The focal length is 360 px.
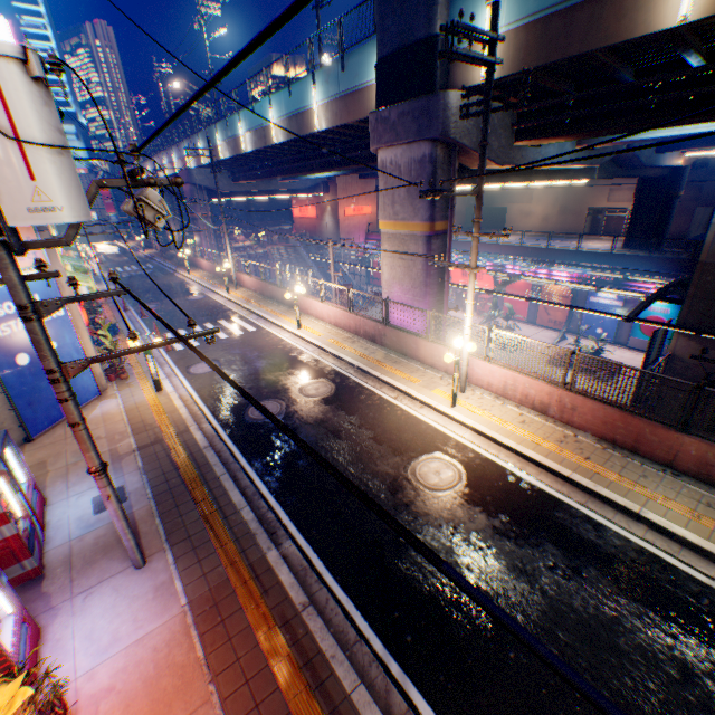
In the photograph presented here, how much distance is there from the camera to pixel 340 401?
12.3 meters

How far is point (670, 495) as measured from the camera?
25.5 ft

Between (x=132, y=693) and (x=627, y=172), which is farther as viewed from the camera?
(x=627, y=172)

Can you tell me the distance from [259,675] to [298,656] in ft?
1.91

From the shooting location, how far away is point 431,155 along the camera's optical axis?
13.1m

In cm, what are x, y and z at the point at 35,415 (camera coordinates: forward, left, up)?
(1065, 960, -171)

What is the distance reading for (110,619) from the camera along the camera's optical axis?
19.6 feet

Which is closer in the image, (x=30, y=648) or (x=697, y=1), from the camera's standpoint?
(x=30, y=648)

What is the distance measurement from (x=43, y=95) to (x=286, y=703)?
7.86 metres

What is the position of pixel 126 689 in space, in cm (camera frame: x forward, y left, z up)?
(511, 329, -475)

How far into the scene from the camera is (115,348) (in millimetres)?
14453

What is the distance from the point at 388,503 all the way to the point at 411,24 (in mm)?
15260

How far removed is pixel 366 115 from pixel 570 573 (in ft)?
58.2

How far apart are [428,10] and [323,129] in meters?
8.01

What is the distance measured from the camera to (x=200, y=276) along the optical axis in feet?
108

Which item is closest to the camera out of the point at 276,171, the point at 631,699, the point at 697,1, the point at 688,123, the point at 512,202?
the point at 631,699

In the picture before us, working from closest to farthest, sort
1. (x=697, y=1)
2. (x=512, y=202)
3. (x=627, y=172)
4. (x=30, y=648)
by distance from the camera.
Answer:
(x=30, y=648) → (x=697, y=1) → (x=627, y=172) → (x=512, y=202)

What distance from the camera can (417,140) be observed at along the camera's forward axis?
13.2m

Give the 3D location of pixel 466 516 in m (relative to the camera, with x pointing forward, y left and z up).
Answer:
(7.78, -2.37, -3.47)

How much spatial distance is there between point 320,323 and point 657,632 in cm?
1646

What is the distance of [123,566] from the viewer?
684 cm

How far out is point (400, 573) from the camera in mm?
6691
